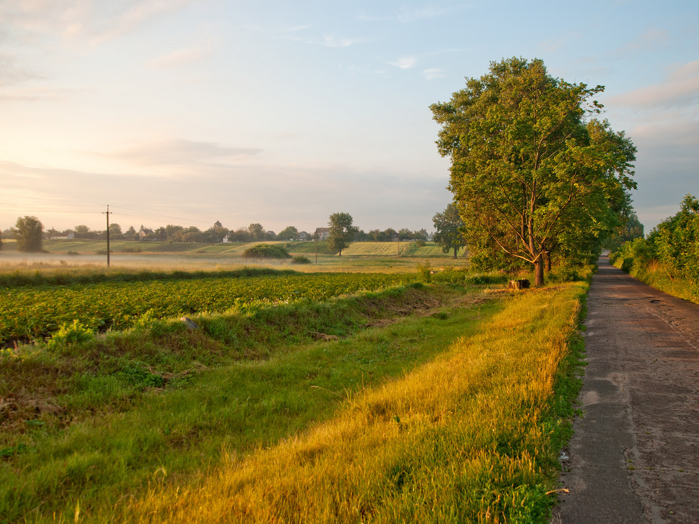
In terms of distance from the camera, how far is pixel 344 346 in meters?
12.5

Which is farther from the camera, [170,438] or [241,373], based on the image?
[241,373]

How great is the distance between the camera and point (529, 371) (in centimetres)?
709

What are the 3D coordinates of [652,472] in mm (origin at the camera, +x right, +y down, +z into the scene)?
(3432, 2385, 4184)

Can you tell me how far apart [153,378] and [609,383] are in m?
9.64

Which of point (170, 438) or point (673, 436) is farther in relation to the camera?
point (170, 438)

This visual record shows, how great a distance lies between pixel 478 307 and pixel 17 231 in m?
86.6

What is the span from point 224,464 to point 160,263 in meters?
56.3

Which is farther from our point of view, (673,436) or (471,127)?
(471,127)

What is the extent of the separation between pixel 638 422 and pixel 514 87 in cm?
2732

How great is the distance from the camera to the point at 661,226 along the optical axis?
96.0ft

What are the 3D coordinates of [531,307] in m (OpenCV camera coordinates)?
(8.28, 2.06, 16.87)

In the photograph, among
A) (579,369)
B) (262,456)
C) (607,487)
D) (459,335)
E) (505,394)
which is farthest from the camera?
(459,335)

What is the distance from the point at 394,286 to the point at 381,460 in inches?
777

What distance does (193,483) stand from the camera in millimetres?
4453

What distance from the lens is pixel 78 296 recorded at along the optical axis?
17.9m

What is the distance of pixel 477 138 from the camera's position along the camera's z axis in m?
25.0

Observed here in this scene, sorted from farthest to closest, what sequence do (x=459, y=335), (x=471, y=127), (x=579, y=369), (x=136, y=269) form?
(x=136, y=269) > (x=471, y=127) > (x=459, y=335) > (x=579, y=369)

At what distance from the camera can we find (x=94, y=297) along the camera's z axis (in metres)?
17.2

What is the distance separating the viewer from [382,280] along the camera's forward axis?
103 feet

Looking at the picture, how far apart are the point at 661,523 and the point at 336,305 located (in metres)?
13.8

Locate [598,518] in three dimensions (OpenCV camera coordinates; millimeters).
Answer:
(2314, 2384, 3444)

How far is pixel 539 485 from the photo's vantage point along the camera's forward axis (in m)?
3.62
